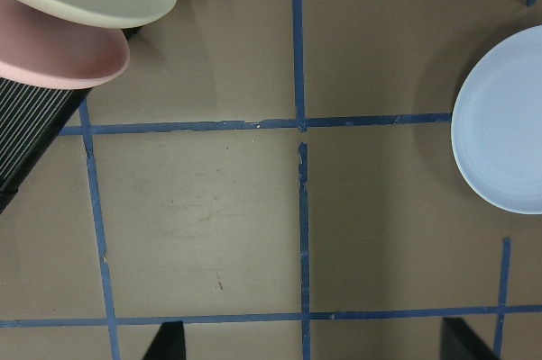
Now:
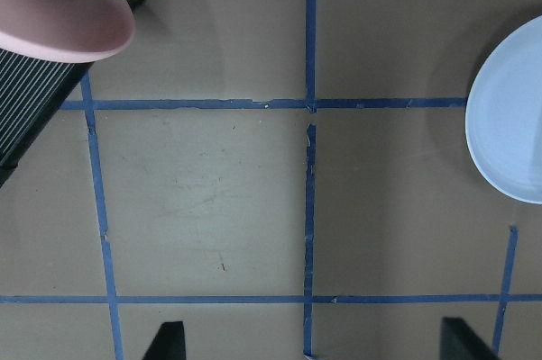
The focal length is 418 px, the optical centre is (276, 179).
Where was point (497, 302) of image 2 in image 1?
[495, 314]
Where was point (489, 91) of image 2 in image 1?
[473, 106]
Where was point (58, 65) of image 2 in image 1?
[57, 92]
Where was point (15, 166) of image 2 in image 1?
[16, 191]
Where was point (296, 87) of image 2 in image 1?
[286, 107]
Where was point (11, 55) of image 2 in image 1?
[12, 84]
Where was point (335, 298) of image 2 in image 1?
[332, 314]
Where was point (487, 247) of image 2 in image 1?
[481, 259]
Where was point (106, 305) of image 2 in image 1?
[106, 327]
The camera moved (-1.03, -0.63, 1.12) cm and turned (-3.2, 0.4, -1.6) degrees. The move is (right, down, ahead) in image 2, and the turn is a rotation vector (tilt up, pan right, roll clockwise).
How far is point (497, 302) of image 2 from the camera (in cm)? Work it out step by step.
Match in image 1: (495, 314)
Lens distortion: small
Without the rotation = (495, 314) rotated by (3.2, -0.4, 1.6) degrees = (484, 294)
Disparity in x = 484 - 497 = -13 px
Pixels from centre = 484 - 276 = 208 px
Depth = (focal length * move right - pixels from centre * move ahead) / disparity = (418 * (-1.03) - 208 * 1.12) / (-13) = (-430.54 - 232.96) / (-13) = -663.5 / (-13) = 51.0 cm
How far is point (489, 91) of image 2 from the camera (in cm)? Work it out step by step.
Match in image 1: (473, 106)
Lens distortion: small
Without the rotation = (473, 106) rotated by (3.2, -0.4, 1.6) degrees = (474, 88)
Disparity in x = 474 - 489 = -15 px
Pixels from centre = 474 - 276 = 198 px
Depth = (focal length * move right - pixels from centre * move ahead) / disparity = (418 * (-1.03) - 198 * 1.12) / (-15) = (-430.54 - 221.76) / (-15) = -652.3 / (-15) = 43.5 cm
